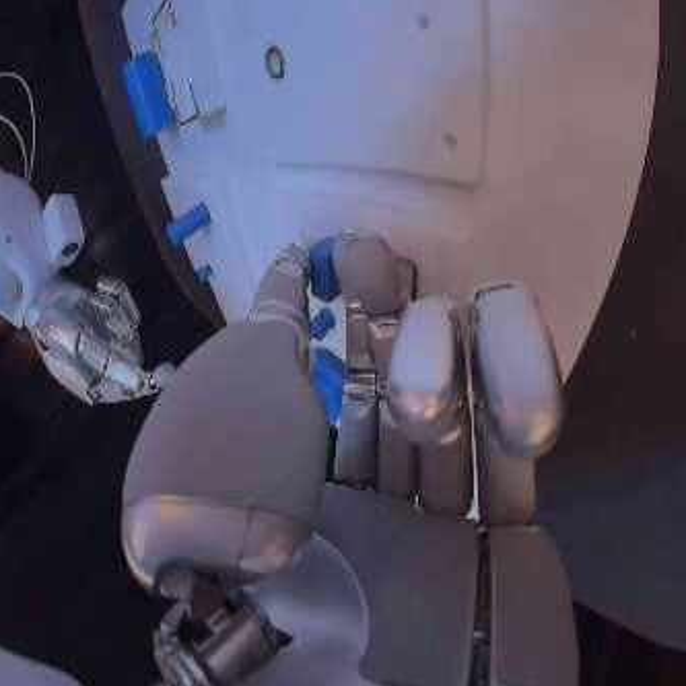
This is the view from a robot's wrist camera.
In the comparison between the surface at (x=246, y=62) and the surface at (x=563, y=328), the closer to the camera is the surface at (x=563, y=328).
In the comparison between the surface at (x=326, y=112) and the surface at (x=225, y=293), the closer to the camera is the surface at (x=326, y=112).
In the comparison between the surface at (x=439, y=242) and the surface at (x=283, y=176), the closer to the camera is the surface at (x=439, y=242).
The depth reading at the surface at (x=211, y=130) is 165 mm.
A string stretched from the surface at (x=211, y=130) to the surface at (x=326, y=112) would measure 116 mm.
